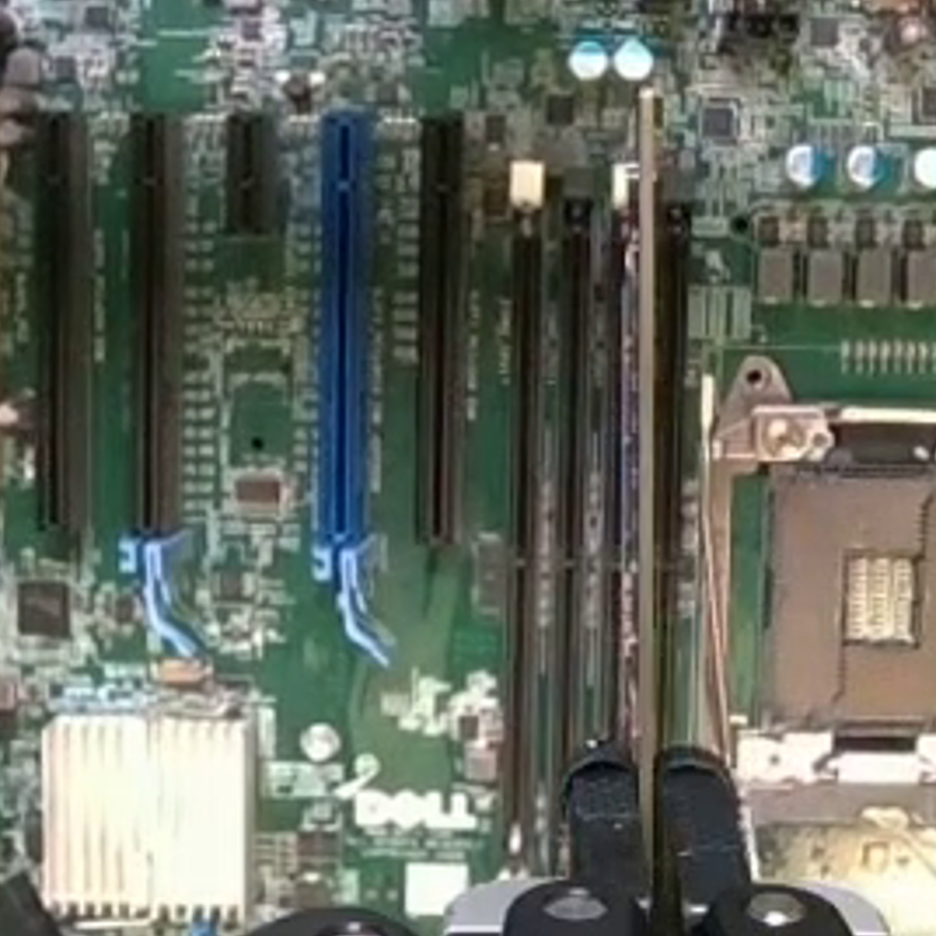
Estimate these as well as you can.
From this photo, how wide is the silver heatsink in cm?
4.7 cm.
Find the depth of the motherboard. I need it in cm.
30.0 cm.
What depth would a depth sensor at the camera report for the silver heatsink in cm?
29.6 cm.
